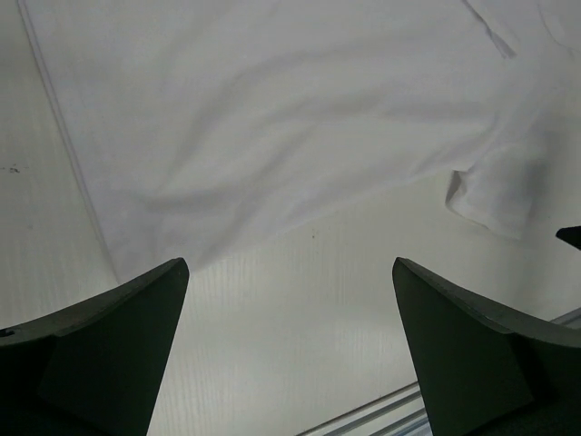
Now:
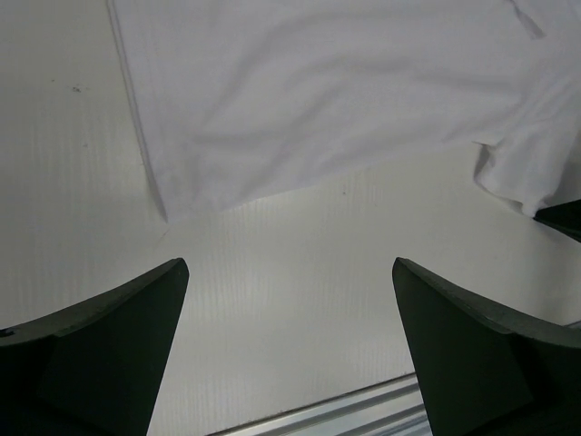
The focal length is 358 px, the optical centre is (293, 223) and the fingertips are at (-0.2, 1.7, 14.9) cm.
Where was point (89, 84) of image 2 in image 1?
[29, 163]
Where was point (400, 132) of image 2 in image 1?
[370, 169]
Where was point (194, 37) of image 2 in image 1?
[142, 100]
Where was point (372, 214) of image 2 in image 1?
[344, 254]
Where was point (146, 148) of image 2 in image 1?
[98, 222]
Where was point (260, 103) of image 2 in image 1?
[220, 158]
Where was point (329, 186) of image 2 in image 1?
[296, 235]
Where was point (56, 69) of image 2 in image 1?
out of view
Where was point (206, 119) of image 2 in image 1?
[162, 182]
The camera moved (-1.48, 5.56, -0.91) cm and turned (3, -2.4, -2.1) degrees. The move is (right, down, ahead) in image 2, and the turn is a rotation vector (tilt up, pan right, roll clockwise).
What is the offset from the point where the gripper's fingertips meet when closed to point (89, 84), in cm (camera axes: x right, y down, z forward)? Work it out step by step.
Match in image 1: (29, 163)
Lens distortion: small
Corrected for the turn = (29, 163) rotated by (-3, 2.4, 2.1) degrees = (55, 175)
Disparity in y = 175 - 84 = 91 px
Pixels from centre = 175 - 223 = -48 px
Depth = (focal length * move down - pixels from centre * move ahead) / disparity = (358 * 5.56 - (-48) * (-0.91)) / 91 = (1990.48 - 43.68) / 91 = 1946.8 / 91 = 21.4 cm
Right of the camera ≈ -12.4 cm
Down from the camera ≈ -8.4 cm
Offset = (right, down, depth) - fingertips = (-12.4, -8.4, 21.4) - (-0.2, 1.7, 14.9) = (-12.2, -10.1, 6.5) cm
Would closing now pinch that exact spot? no
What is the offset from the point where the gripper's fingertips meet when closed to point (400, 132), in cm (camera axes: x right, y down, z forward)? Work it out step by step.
Match in image 1: (370, 169)
Lens distortion: small
Corrected for the turn = (370, 169) rotated by (-3, 2.4, 2.1) degrees = (387, 191)
Disparity in y = 191 - 132 = 59 px
Pixels from centre = 191 - 223 = -32 px
Depth = (focal length * move down - pixels from centre * move ahead) / disparity = (358 * 5.56 - (-32) * (-0.91)) / 59 = (1990.48 - 29.12) / 59 = 1961.36 / 59 = 33.2 cm
Right of the camera ≈ 10.1 cm
Down from the camera ≈ -8.6 cm
Offset = (right, down, depth) - fingertips = (10.1, -8.6, 33.2) - (-0.2, 1.7, 14.9) = (10.3, -10.3, 18.3) cm
Would closing now pinch that exact spot? no
